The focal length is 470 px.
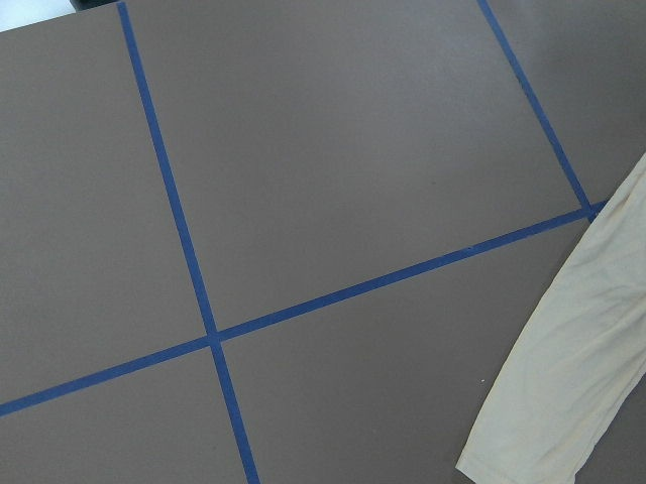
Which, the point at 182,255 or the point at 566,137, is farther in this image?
the point at 566,137

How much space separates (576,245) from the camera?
476 mm

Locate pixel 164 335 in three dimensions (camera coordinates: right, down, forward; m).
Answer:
(-0.149, 0.085, 0.439)

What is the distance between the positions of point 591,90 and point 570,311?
0.836ft

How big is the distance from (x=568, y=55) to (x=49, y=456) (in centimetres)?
66.9

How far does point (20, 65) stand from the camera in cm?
50.8

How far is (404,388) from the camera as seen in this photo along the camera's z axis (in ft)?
1.424

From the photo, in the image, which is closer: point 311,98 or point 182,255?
point 182,255

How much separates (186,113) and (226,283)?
0.625 ft

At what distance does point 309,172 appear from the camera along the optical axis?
0.487 m

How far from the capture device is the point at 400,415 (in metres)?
0.428

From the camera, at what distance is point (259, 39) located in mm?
526

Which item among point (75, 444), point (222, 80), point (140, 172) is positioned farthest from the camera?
point (222, 80)

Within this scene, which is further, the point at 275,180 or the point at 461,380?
the point at 275,180

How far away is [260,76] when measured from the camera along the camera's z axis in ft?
1.686

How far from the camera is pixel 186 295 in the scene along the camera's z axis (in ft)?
1.475

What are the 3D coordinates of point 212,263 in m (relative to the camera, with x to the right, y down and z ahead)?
(-0.108, 0.018, 0.459)

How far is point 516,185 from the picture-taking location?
0.491 meters

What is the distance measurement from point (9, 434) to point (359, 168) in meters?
0.408

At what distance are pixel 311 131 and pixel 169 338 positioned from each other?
0.253m

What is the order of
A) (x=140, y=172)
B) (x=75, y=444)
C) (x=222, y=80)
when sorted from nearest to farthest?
(x=75, y=444), (x=140, y=172), (x=222, y=80)

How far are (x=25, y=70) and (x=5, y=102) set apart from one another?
4.2 cm

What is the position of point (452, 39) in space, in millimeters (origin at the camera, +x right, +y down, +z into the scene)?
(147, -234, 535)
